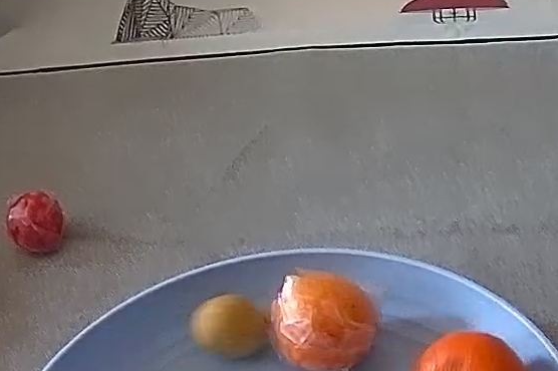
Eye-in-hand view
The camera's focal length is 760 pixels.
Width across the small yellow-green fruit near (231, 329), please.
1.2 in, roughly.
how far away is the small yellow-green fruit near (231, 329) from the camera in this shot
Maybe 11.0 in.
